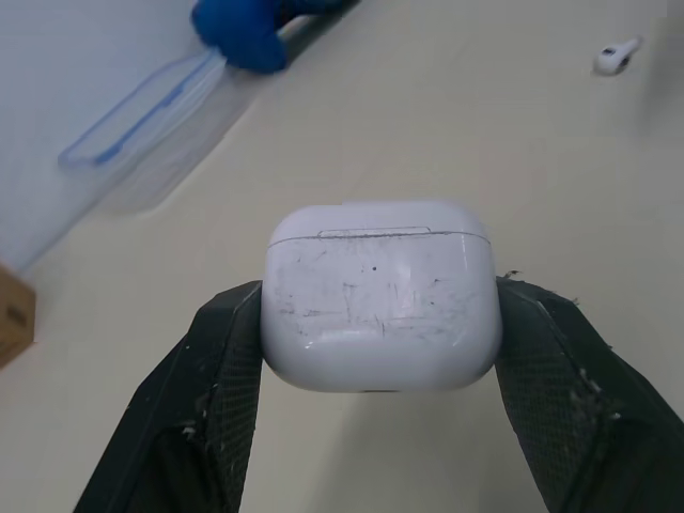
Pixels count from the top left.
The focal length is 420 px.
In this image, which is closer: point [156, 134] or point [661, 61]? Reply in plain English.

I'd say point [661, 61].

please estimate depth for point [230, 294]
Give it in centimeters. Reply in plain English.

Roughly 9.1 centimetres from the viewpoint.

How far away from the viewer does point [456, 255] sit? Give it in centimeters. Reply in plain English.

I'd estimate 8.9 centimetres.

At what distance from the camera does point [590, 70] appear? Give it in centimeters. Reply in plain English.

Depth: 27.9 centimetres.

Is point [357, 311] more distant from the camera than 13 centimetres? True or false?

false

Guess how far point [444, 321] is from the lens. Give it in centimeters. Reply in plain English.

8.3 centimetres or so.

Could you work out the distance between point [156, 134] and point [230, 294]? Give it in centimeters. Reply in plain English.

That's roughly 50.3 centimetres.

